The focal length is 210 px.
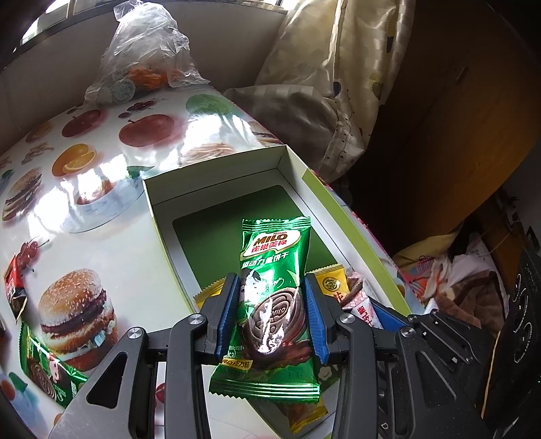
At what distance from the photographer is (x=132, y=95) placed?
253 millimetres

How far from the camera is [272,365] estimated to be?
88 millimetres

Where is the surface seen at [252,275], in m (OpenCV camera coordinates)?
(-0.010, 0.029, 0.123)

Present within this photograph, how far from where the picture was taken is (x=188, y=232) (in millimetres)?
165

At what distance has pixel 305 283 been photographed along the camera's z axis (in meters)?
0.12

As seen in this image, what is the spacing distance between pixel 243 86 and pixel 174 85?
0.32 meters

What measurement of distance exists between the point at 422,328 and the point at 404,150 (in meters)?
0.75

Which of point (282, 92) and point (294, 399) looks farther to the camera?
point (282, 92)

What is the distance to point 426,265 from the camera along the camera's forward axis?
0.65 metres

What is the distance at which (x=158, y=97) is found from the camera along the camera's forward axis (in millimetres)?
275

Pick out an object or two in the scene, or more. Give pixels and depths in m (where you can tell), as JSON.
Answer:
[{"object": "open green-lined box", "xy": [216, 189], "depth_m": 0.193}, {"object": "green Milo biscuit packet", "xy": [274, 270], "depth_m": 0.123}, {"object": "fruit-print table", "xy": [85, 209]}, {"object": "red snack", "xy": [14, 284]}]

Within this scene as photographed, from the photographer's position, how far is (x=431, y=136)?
0.52 meters

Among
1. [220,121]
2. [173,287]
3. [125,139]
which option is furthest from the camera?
[220,121]

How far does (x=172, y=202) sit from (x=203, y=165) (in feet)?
0.14

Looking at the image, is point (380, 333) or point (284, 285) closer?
point (380, 333)

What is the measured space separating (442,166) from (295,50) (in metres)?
0.64

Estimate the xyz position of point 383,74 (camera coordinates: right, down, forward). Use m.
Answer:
(0.294, -0.392, 0.366)

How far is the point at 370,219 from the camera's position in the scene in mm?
880
